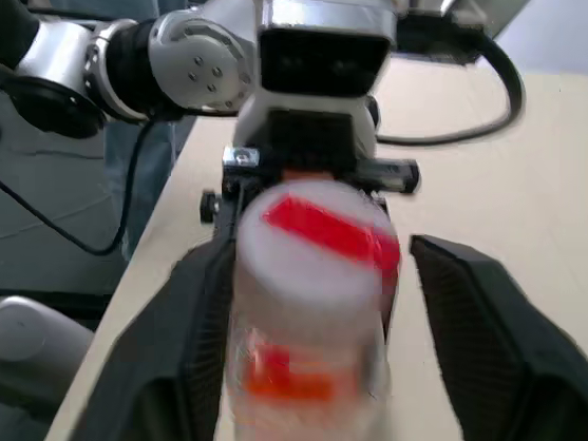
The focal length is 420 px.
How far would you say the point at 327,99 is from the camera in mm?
156

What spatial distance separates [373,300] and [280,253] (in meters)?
0.026

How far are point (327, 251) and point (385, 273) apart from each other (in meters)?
0.015

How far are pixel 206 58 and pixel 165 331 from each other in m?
0.214

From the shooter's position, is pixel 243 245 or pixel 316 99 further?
pixel 316 99

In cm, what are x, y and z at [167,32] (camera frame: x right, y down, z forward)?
(-7.5, -11.2, 24.2)

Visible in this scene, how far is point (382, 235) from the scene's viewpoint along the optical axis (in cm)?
10.7

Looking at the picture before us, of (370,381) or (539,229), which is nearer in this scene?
(370,381)

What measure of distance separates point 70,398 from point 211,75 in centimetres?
21.7

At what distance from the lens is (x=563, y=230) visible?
0.400m

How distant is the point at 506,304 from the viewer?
0.070 metres

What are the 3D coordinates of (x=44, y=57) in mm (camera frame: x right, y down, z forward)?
(-173, -114, 280)

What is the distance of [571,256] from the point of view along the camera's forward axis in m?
0.374

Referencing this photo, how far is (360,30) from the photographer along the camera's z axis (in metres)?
0.118

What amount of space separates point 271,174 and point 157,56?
0.474 feet

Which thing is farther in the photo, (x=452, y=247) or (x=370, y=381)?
(x=370, y=381)

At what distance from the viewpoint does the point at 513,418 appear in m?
0.064

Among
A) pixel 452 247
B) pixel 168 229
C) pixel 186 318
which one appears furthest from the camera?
pixel 168 229

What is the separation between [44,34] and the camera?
11.25 inches

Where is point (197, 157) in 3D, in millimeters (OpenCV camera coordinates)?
(-104, -68, 448)

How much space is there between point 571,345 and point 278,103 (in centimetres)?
12.5

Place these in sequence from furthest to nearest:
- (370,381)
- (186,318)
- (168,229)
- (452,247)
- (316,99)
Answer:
(168,229) → (316,99) → (370,381) → (452,247) → (186,318)

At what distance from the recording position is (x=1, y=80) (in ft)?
0.943
